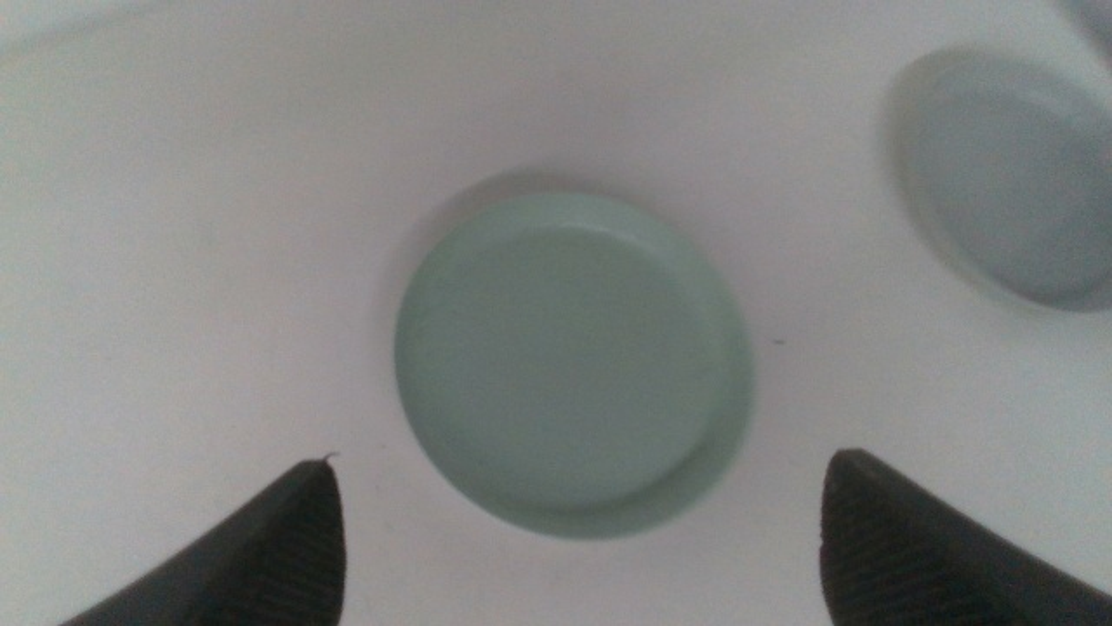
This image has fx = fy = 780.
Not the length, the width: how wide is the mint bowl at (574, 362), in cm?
The mint bowl at (574, 362): about 18.3 cm.
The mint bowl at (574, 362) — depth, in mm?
411 mm from the camera.
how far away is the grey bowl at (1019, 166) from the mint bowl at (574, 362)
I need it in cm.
roughly 34.3 cm
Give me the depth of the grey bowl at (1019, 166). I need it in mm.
About 527 mm from the camera.
